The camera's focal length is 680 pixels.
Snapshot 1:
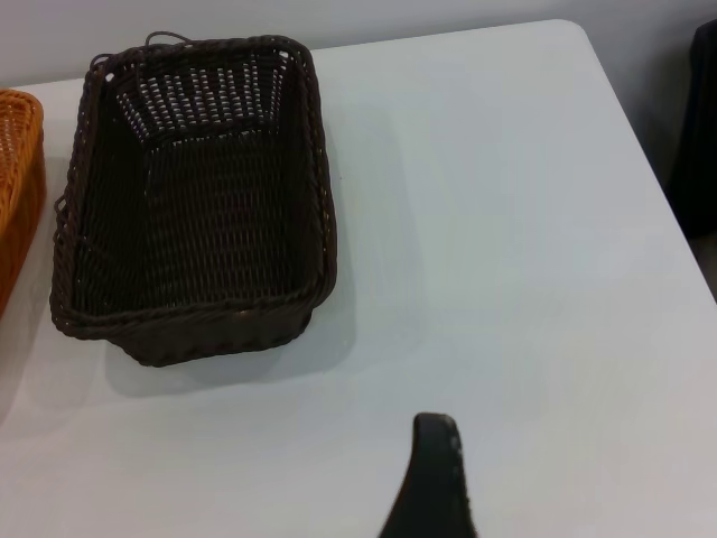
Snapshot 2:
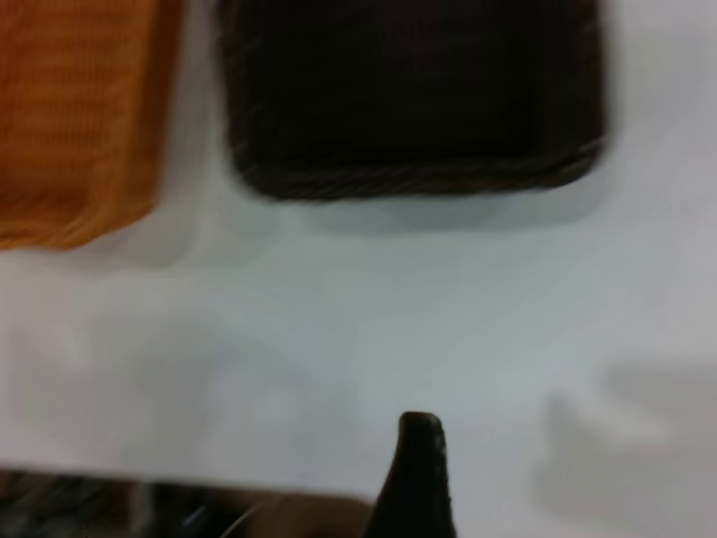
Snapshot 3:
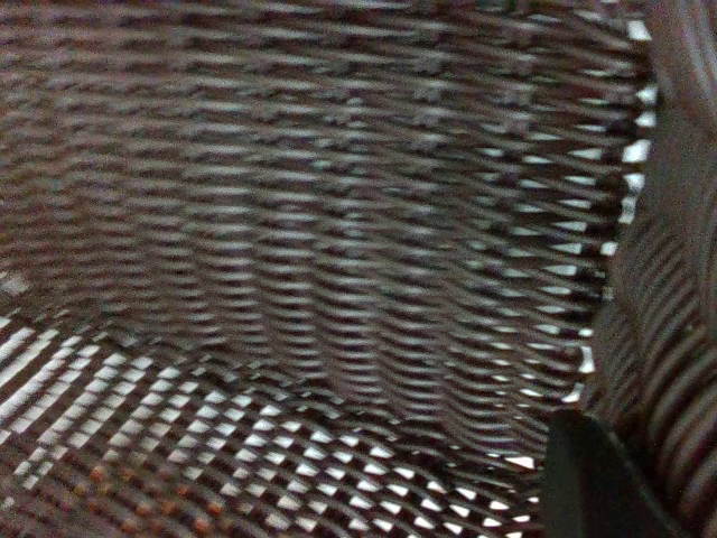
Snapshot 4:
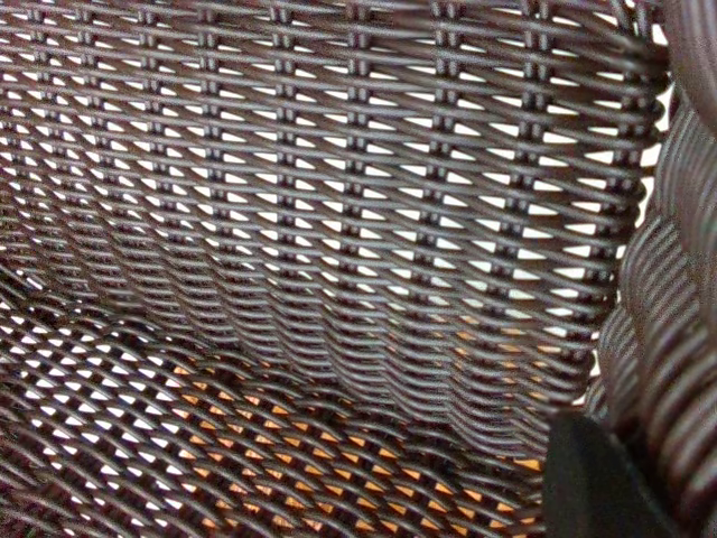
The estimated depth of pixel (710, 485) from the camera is 97 millimeters.
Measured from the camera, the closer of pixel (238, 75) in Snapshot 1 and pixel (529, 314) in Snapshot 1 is pixel (529, 314) in Snapshot 1.
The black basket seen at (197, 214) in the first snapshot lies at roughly 614 millimeters from the camera.
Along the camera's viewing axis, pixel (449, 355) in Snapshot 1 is 526 millimeters out.
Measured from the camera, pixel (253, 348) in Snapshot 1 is 532 millimeters away.
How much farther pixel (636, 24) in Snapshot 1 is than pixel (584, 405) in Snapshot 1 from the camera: 295 millimeters.
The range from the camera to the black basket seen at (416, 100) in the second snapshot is 438 millimeters.
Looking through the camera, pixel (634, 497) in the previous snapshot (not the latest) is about 95 millimeters away.
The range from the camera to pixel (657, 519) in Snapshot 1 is 454 millimeters.
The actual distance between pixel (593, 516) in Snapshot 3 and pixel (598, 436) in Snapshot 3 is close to 23 millimeters.
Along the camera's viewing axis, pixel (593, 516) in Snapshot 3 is 91 millimeters out.
